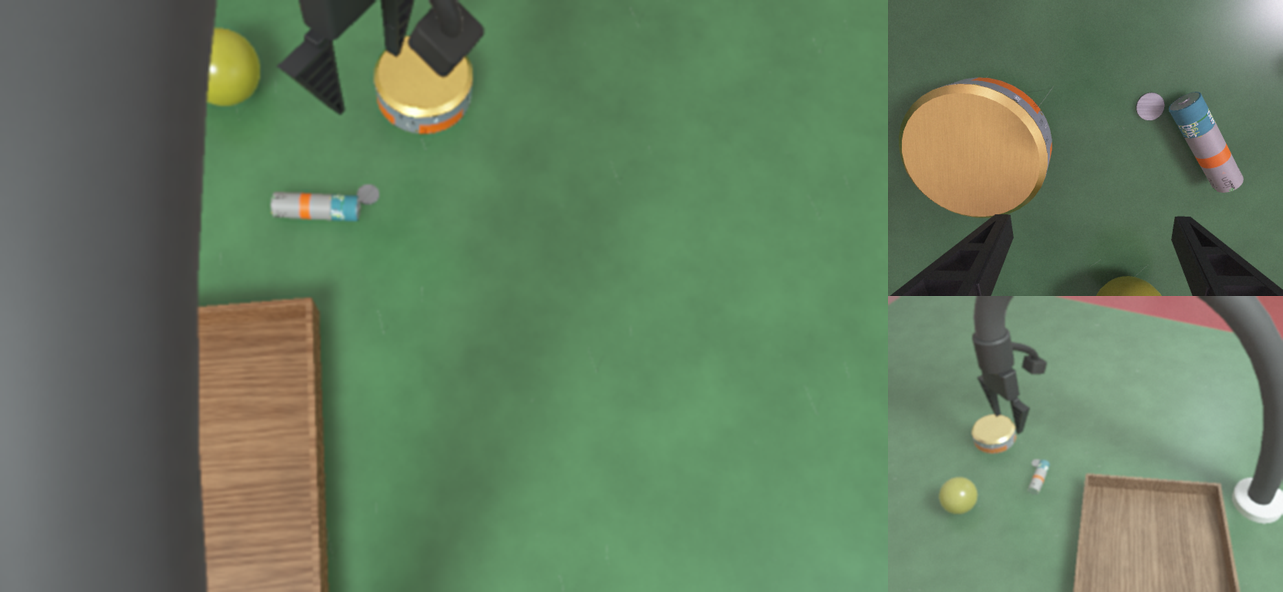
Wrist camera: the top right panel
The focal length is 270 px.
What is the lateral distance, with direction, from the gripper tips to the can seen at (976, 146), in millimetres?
left 65 millimetres
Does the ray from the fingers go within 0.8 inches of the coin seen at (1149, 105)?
nope
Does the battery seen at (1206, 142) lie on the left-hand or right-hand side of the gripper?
right
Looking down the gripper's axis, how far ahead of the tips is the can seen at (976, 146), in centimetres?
5.4 centimetres
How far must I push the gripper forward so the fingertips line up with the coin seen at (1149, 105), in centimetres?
9.2 centimetres
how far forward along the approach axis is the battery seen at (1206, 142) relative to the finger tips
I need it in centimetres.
7.5 centimetres
